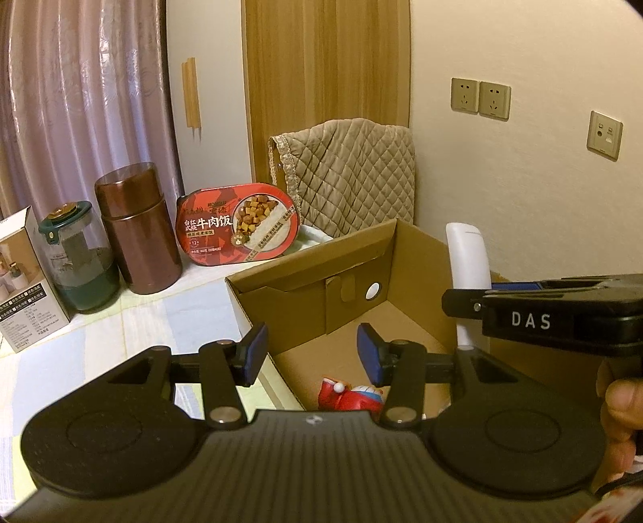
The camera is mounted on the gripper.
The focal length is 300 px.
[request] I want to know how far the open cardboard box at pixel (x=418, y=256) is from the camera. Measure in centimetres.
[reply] Approximately 33.8 cm.
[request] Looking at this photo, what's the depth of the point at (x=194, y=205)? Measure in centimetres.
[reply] Approximately 46.5 cm.
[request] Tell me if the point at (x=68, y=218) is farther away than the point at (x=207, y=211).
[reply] No.
